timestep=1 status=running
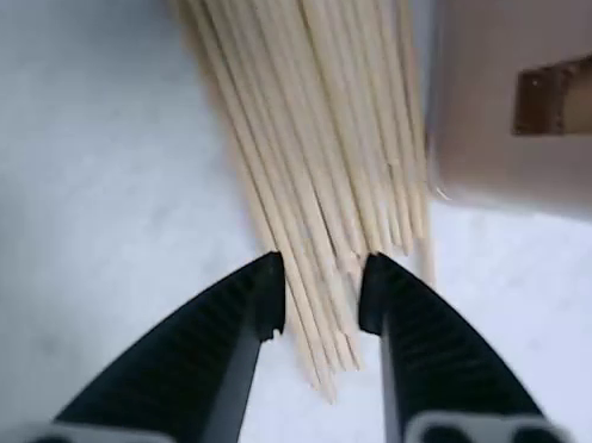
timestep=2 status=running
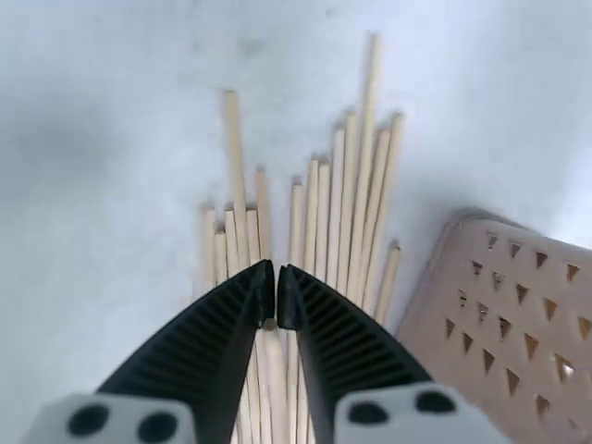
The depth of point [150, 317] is 21.6 cm.
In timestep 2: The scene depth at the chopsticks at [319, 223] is 22.1 cm.
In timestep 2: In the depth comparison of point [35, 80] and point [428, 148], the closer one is point [35, 80].
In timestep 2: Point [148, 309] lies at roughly 21.5 cm from the camera.
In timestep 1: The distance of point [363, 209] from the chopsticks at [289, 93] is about 5.8 cm.
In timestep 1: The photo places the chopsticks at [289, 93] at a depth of 21.9 cm.
